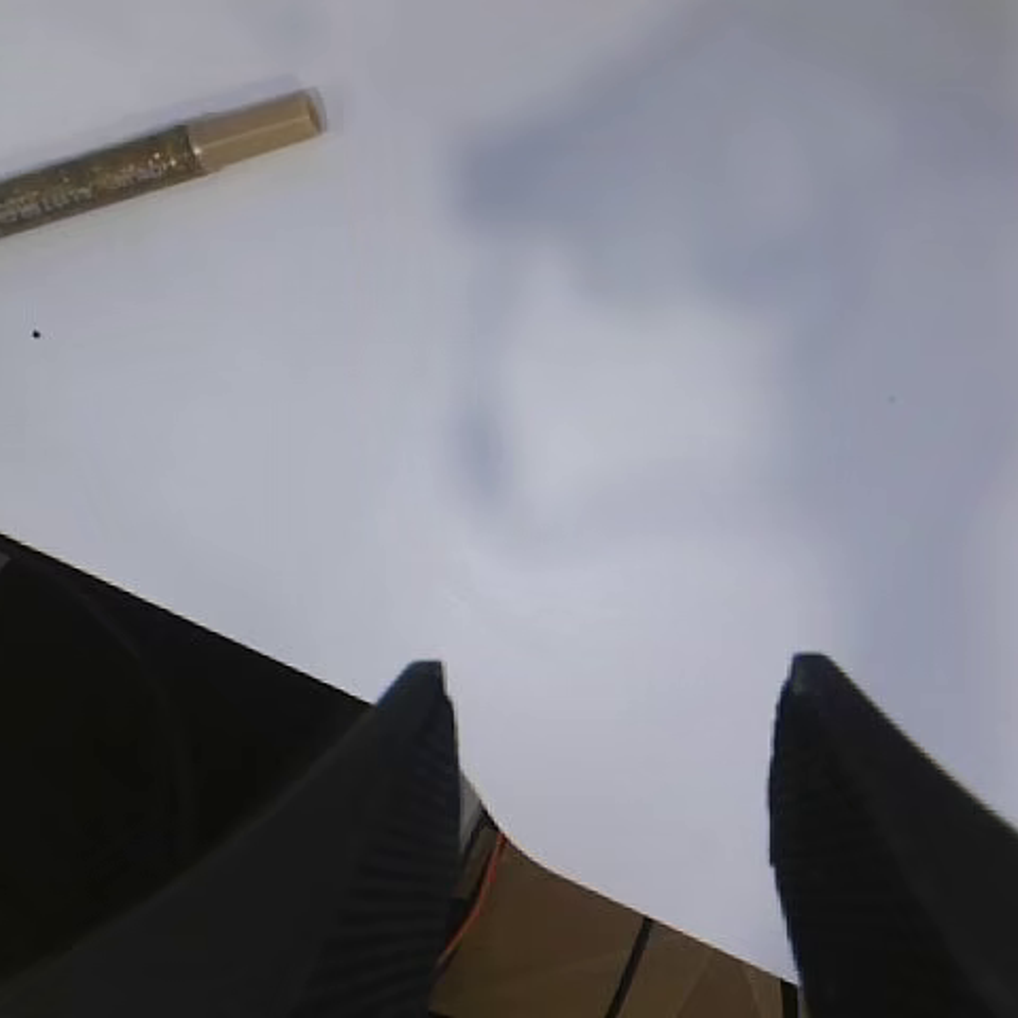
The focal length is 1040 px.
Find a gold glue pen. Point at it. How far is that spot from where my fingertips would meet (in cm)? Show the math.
Where the fingertips would meet: at (607, 687), depth: about 12.1 cm
Gold glue pen: at (130, 168), depth: about 27.9 cm
Ahead = object depth - fingertip depth = 27.9 - 12.1 = 15.8 cm
Right of the fingertips: about -12.9 cm
Down from the fingertips: about -10.5 cm
Distance = sqrt(ahead^2 + right^2 + down^2) = sqrt(15.8^2 + (-12.9)^2 + (-10.5)^2) = 22.9 cm
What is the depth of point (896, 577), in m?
0.31
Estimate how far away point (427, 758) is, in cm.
10.1
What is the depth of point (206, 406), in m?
0.30
